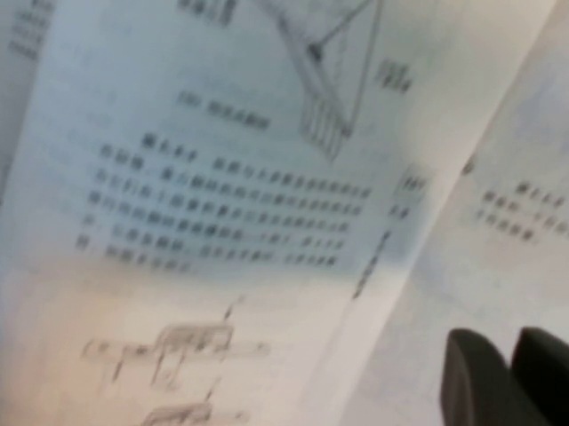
point (366, 209) to point (417, 291) dist (inches) = 1.0
point (269, 387) z-depth (inches) = 6.2
camera range to point (366, 209) (inches) = 5.7
